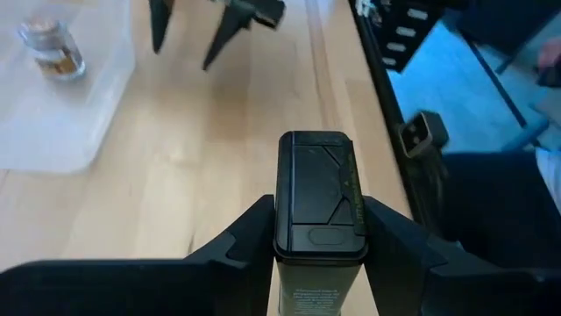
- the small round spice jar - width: 41 millimeters
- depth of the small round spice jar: 272 millimeters
